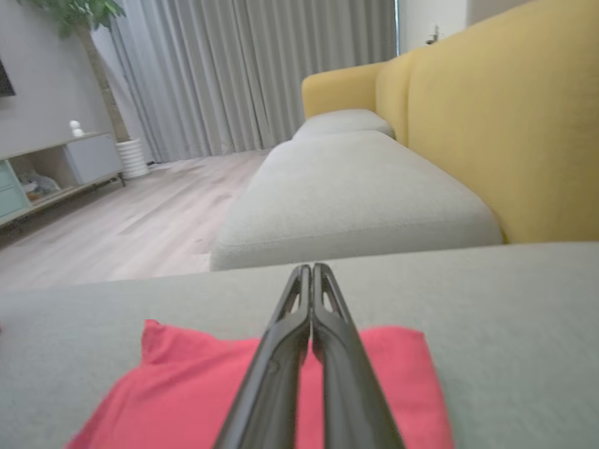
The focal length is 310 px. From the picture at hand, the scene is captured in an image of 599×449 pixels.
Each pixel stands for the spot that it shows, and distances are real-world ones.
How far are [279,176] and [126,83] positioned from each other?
3678 mm

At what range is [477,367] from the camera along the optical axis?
203 mm

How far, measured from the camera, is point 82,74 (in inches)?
117.43

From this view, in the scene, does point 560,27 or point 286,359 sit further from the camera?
point 560,27

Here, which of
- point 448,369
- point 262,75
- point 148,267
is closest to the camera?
point 448,369

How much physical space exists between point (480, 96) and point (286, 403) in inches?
31.14

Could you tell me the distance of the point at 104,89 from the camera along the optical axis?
3060 millimetres

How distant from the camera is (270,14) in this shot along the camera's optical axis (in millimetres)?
3266

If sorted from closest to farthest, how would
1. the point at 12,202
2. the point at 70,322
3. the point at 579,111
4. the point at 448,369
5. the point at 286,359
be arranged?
1. the point at 286,359
2. the point at 448,369
3. the point at 70,322
4. the point at 579,111
5. the point at 12,202

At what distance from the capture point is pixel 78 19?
2768 mm

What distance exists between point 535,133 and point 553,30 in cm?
14.7

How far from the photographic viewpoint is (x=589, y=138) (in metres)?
0.410

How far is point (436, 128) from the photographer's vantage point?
3.276 feet

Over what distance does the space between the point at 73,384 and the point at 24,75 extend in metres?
3.199

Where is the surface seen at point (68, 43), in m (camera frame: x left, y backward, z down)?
(2.085, -2.873, -1.635)

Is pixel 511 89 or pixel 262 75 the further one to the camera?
pixel 262 75

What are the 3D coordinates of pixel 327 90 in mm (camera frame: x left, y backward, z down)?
(-244, -2702, -1137)

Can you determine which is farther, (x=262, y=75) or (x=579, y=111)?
(x=262, y=75)

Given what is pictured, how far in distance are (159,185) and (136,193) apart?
21.7 centimetres

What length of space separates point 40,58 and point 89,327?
129.58 inches

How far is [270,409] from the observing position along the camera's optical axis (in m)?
0.057

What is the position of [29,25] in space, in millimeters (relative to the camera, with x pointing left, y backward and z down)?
(2148, -2494, -1581)

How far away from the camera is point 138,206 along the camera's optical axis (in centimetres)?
225.2
